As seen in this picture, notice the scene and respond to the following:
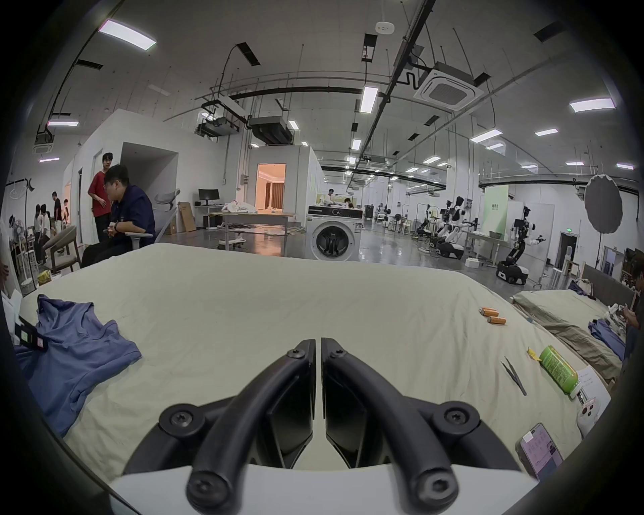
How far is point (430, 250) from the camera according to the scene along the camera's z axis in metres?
4.849

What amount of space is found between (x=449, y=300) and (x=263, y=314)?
622 millimetres

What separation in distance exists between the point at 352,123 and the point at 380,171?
2.604 m

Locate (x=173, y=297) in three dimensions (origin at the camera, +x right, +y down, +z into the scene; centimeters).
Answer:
(-44.6, 11.8, 45.3)

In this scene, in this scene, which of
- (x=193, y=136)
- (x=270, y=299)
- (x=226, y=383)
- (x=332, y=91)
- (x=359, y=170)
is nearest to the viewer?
(x=226, y=383)

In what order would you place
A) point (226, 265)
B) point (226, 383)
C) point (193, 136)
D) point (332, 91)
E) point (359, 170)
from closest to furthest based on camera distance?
point (226, 383) → point (226, 265) → point (332, 91) → point (193, 136) → point (359, 170)

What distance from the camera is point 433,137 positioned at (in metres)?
6.134

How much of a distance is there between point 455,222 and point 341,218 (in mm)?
3743

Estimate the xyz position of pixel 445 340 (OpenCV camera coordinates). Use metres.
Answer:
(0.300, 0.199, 0.371)

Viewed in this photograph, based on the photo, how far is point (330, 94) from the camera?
210.41 inches

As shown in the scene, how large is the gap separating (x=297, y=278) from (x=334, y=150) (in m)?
8.816

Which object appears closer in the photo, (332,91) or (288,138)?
(332,91)

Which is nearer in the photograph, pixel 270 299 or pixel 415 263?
pixel 270 299

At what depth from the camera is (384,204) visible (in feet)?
24.934

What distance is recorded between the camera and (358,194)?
25.293ft

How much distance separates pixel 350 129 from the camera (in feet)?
24.118

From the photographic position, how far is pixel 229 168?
227.47 inches

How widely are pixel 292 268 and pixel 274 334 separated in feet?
1.458

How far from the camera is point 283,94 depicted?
5.372m

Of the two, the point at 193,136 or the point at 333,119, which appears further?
the point at 333,119

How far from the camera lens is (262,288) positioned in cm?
60.1

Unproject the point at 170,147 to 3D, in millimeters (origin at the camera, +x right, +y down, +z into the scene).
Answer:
(-4098, -2995, 3472)

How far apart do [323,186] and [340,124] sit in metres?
3.026
